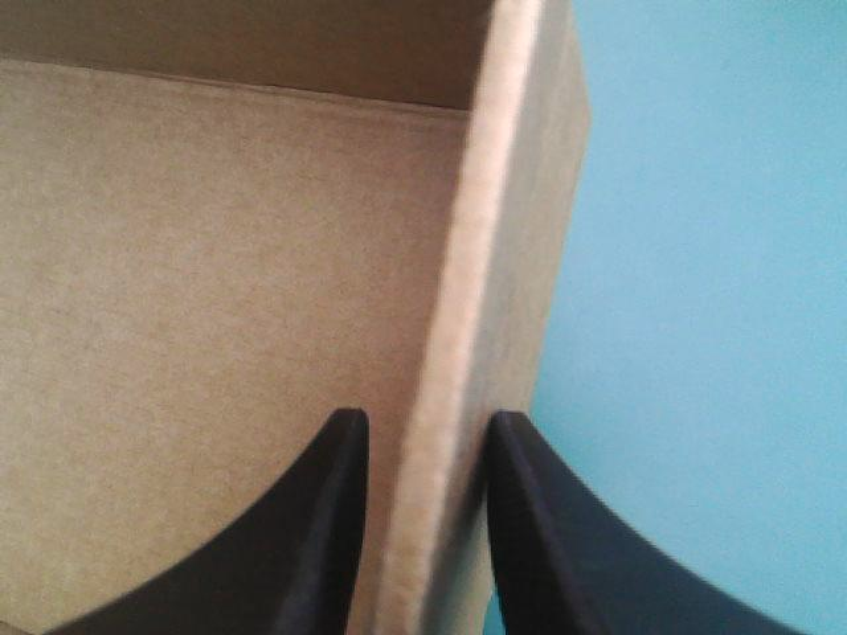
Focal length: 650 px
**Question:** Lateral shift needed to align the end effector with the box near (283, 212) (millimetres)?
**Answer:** left 37

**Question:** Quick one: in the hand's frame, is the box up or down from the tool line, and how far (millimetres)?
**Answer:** up 31

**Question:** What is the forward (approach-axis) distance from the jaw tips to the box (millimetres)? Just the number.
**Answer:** 63

